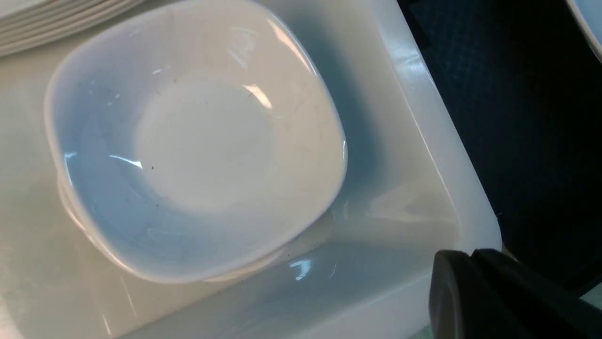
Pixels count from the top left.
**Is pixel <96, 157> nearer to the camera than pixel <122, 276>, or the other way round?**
Pixel <96, 157>.

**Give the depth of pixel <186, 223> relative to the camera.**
21.2cm.

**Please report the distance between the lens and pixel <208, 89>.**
22.6cm.

